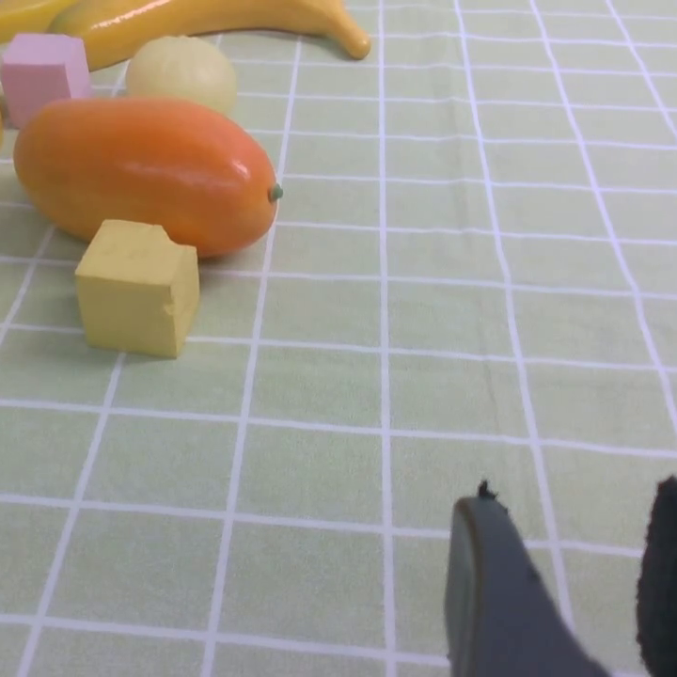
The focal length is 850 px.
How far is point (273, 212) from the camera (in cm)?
33.6
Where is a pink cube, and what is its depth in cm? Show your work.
Position in the image: (44, 62)
Edges: (2, 85), (86, 65)
Span in pixels = √((86 - 2)² + (85 - 65)²) = 86 px
Actual span ≈ 4.2 cm
Depth = focal length × actual span / span in pixels = 850 × 4.2 / 86 = 41.5 cm
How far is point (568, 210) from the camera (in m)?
0.373
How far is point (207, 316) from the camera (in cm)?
32.9
